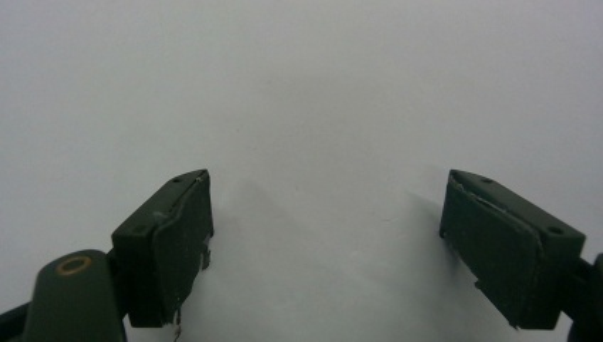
> What's the distance from my viewpoint to pixel (24, 150)? I need it in m. Roughly is fine.
It's about 0.12 m away.
> From pixel (154, 272), how far is pixel (24, 150)? I need it in m. Roughly is fine.
~0.10 m
> Using depth, how far is pixel (235, 173) from pixel (414, 204)? I need it in m. Roughly is fine.
Around 0.06 m, point to point.
> Tell me if pixel (154, 272) is nearer to the camera than 0.03 m.
no
> Okay, pixel (370, 127) versus pixel (124, 295): which one's closer to the camera?
Pixel (124, 295), by the look of it.
> Let me know the depth of pixel (551, 193). I need it in m. Roughly is fine.
Estimated at 0.11 m.
